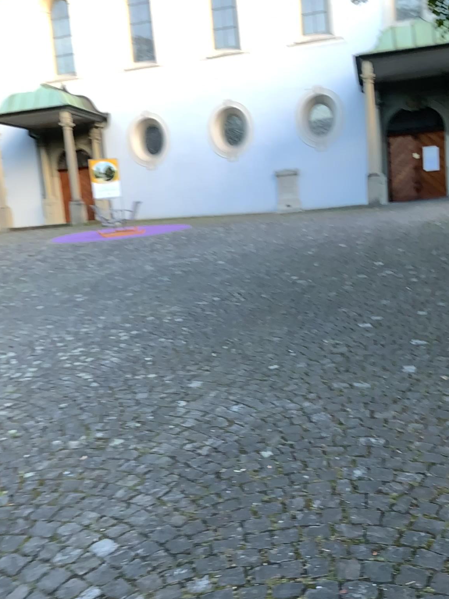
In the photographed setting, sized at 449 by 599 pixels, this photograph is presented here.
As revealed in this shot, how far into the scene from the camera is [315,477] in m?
2.63

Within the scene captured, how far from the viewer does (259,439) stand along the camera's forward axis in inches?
121

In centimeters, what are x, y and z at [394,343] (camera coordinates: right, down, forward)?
(120, 31, 445)

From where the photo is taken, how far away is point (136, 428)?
3.41 metres

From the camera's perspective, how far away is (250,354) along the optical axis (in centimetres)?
457

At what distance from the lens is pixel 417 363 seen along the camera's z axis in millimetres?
3936

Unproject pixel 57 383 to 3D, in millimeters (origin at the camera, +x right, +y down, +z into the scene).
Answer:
(-1156, 586, 4354)

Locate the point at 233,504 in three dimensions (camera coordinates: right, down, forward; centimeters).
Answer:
(4, 81, 249)

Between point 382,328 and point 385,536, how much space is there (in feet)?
9.30

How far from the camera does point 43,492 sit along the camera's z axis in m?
2.78

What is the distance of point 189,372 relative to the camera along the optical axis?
169 inches

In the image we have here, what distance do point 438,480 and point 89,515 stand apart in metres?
1.40

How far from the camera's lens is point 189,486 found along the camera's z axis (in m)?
2.68

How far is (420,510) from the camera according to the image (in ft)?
7.58

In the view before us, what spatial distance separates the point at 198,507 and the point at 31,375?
2.51 meters
